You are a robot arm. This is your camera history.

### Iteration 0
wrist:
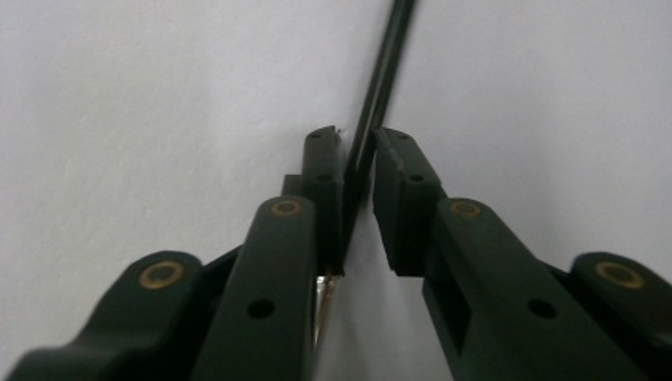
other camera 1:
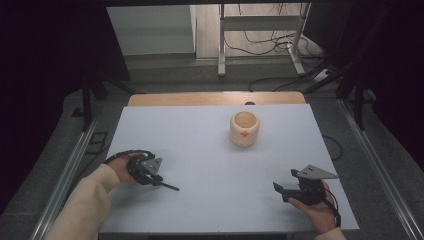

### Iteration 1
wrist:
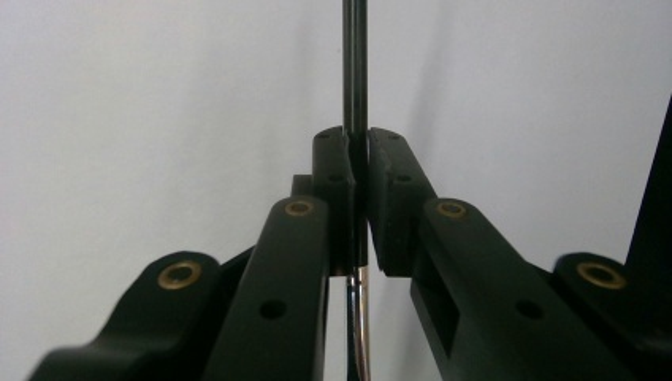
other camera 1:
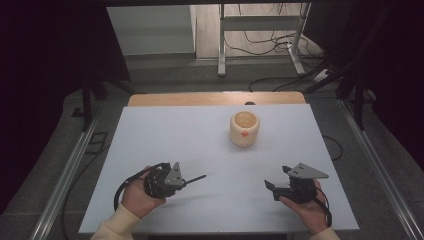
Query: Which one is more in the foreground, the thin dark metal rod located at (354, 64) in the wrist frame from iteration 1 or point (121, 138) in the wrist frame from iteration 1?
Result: Of the thin dark metal rod located at (354, 64) in the wrist frame from iteration 1 and point (121, 138) in the wrist frame from iteration 1, the one in front from the camera's view is the thin dark metal rod located at (354, 64) in the wrist frame from iteration 1.
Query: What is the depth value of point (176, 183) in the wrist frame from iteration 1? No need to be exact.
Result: From the lens, point (176, 183) in the wrist frame from iteration 1 is about 8 inches away.
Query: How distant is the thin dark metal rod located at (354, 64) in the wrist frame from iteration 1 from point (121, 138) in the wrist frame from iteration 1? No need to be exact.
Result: Measured in 3D, the distance from point (121, 138) in the wrist frame from iteration 1 to the thin dark metal rod located at (354, 64) in the wrist frame from iteration 1 is 7 inches.
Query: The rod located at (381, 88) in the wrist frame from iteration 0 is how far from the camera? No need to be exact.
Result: The camera sees the rod located at (381, 88) in the wrist frame from iteration 0 at a depth of 4 inches.
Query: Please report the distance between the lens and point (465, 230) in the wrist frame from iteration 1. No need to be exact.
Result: From where the picture was taken, point (465, 230) in the wrist frame from iteration 1 is about 3 inches away.
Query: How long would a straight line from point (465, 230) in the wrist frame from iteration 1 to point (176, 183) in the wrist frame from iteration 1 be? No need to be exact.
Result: The Euclidean distance from point (465, 230) in the wrist frame from iteration 1 to point (176, 183) in the wrist frame from iteration 1 measures 7 inches.
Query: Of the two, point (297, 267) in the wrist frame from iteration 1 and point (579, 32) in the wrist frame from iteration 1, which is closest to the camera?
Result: For point (297, 267) in the wrist frame from iteration 1 versus point (579, 32) in the wrist frame from iteration 1, closer to the camera is point (297, 267) in the wrist frame from iteration 1.
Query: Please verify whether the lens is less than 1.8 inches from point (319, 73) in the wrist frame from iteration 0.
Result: no
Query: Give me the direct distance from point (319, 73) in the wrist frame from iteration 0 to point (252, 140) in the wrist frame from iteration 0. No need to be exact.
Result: In the real scene, point (319, 73) in the wrist frame from iteration 0 and point (252, 140) in the wrist frame from iteration 0 are separated by 1 inch, point to point.
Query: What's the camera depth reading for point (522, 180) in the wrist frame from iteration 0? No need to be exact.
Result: The camera is separated from point (522, 180) in the wrist frame from iteration 0 by 4 inches.
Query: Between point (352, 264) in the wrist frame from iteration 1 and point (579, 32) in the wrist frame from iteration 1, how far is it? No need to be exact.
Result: Point (579, 32) in the wrist frame from iteration 1 and point (352, 264) in the wrist frame from iteration 1 sit about 7 inches from each other.
